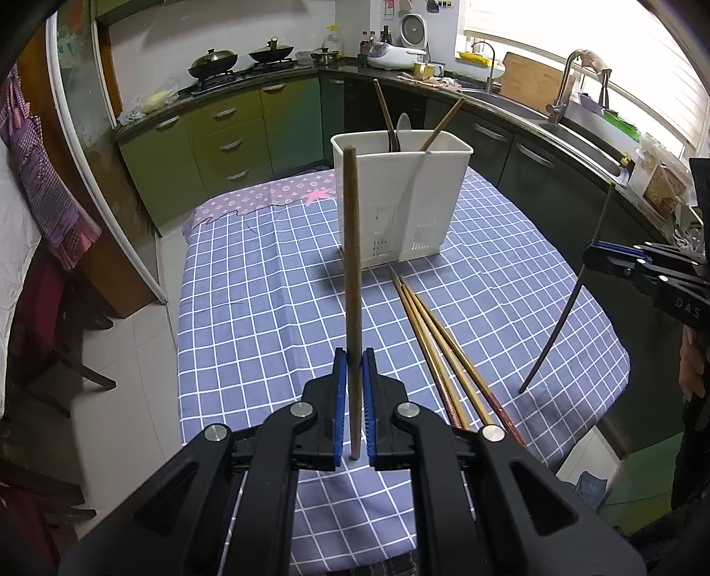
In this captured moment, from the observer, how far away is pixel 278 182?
1.594 ft

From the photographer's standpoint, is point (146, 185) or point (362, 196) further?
point (146, 185)

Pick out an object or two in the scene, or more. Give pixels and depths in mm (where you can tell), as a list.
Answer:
- checked tablecloth (266, 310): 312 mm
- light wooden chopstick (351, 265)
- tap (554, 108)
- white utensil holder (399, 199): 271 mm
- dark chopstick (564, 319)

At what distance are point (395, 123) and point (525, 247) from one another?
1.019m

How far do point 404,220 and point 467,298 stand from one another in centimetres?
12.6

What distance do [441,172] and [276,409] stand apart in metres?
0.291

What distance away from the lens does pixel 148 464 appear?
2.321ft

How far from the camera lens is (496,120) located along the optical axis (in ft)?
2.254

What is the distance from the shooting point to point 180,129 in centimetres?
109.6

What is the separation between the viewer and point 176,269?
4.346 ft

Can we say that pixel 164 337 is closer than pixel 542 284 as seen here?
No

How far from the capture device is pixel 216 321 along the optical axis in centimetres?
30.2

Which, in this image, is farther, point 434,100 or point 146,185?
point 146,185

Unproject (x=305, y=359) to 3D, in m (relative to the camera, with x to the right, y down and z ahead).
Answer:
(-0.048, 0.071, 0.275)

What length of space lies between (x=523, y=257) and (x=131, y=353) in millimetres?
1548

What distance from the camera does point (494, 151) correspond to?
2.520 ft

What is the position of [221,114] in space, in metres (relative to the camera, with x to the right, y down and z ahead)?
(-0.747, -1.002, 1.189)

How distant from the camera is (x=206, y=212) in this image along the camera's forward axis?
44.0 cm
